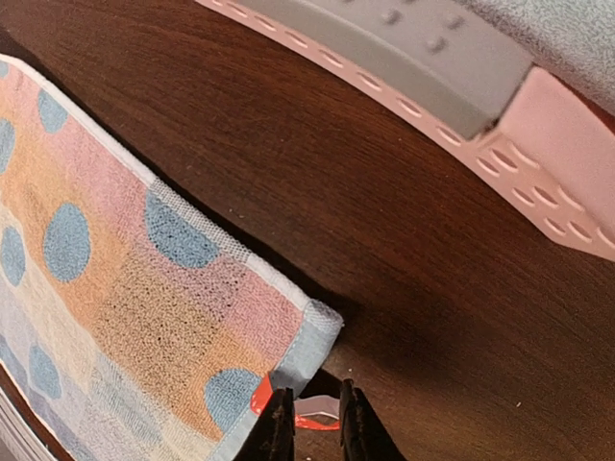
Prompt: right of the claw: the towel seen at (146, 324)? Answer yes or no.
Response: No

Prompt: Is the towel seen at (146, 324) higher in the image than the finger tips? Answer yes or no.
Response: Yes

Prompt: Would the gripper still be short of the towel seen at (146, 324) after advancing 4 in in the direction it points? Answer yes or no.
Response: No

